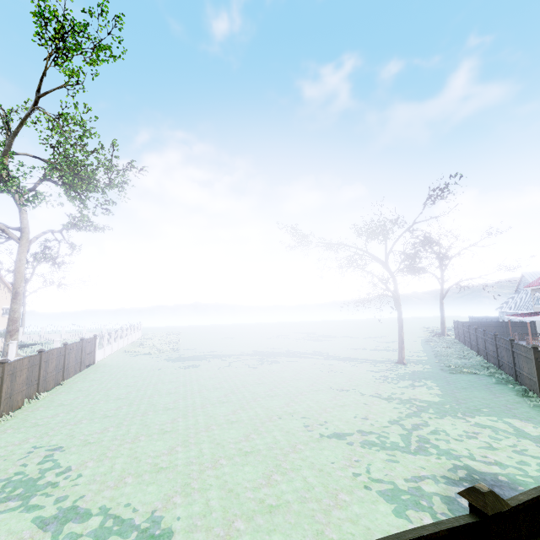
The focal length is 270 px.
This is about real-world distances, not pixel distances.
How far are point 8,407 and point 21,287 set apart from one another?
20850 millimetres

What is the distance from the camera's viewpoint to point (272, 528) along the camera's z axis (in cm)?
562

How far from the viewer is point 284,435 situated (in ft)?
31.9

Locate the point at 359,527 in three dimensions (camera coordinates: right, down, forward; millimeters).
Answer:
(1863, 5344, 5598)

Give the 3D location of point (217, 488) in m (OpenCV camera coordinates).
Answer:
(-1.36, 5.61, 6.94)

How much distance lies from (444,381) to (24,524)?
62.4 feet

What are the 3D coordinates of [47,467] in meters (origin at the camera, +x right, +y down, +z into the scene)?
(-6.60, 5.87, 8.02)

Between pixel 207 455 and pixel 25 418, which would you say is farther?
pixel 25 418

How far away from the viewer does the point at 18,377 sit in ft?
42.6

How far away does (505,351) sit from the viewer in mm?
16859

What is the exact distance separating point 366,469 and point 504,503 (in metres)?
5.81

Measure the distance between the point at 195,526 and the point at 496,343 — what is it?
21438 mm

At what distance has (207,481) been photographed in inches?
284

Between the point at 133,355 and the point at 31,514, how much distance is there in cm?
2461

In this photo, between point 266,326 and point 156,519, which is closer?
point 156,519

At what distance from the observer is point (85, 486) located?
712 cm

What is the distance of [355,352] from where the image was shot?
28.8 metres

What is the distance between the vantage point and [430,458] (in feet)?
26.5

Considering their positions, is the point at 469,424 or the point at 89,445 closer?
the point at 89,445

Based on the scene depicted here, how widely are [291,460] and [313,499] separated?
68.5 inches

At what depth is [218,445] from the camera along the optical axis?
9.15 metres

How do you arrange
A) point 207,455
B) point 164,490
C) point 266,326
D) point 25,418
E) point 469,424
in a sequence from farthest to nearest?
point 266,326
point 25,418
point 469,424
point 207,455
point 164,490

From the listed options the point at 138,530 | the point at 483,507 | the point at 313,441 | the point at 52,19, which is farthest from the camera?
the point at 52,19
